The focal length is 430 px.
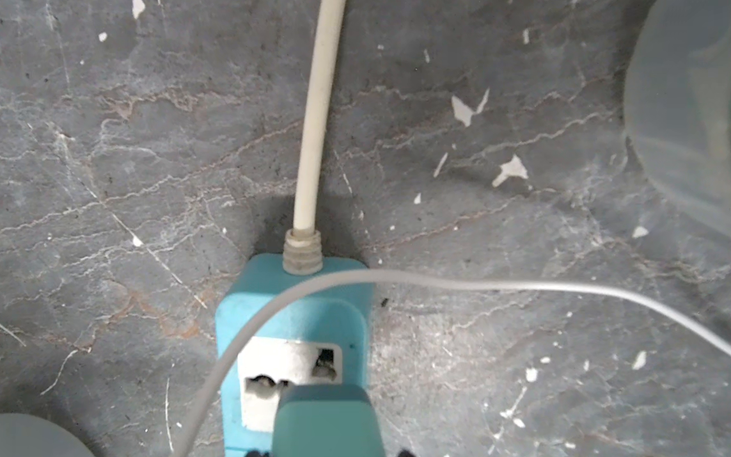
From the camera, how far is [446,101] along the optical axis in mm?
137

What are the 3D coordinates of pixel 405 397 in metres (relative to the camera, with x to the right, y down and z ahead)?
(0.015, 0.061, 0.168)

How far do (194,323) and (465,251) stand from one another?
4.23 inches

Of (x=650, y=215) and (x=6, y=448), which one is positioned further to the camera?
(x=6, y=448)

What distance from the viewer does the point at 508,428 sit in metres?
0.170

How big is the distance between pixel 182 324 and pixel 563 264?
14.3 cm

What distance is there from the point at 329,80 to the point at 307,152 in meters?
0.022

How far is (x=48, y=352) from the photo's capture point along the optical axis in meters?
0.177

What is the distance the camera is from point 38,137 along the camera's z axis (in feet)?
0.490

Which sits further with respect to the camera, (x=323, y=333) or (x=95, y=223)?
(x=95, y=223)

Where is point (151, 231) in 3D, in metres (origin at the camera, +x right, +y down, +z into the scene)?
(-0.081, 0.001, 0.157)

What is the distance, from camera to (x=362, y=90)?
13.8 cm

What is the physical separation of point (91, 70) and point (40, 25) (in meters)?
0.021

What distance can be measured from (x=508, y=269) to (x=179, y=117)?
0.404 feet

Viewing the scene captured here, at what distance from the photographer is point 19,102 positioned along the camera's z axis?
146 mm

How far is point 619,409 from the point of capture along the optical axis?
0.164m

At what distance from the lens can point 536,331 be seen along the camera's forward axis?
157 millimetres

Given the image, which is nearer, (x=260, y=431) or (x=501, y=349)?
(x=260, y=431)

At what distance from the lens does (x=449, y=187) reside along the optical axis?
14.5cm

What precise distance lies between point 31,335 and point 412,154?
0.572 ft

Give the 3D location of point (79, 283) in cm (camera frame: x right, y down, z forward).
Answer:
(-11.6, 2.1, 16.6)
